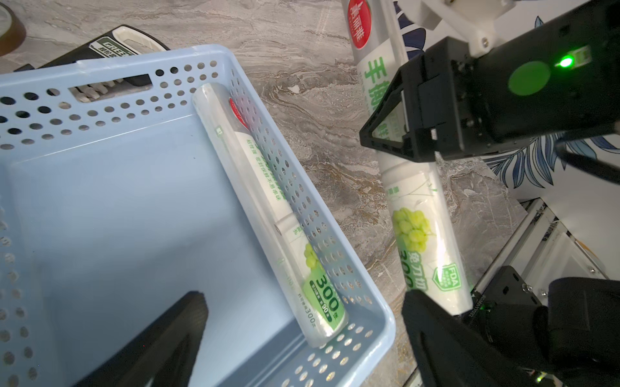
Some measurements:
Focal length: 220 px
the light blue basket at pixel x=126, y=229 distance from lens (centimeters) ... 22.2
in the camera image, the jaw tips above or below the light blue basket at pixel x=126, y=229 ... below
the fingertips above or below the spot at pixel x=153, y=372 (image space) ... above
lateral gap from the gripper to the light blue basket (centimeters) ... left 18.5
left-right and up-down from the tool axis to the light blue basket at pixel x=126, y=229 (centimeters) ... left 18.5 / down 5.2
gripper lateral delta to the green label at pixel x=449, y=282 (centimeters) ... right 11.7
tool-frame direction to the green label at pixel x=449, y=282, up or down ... down
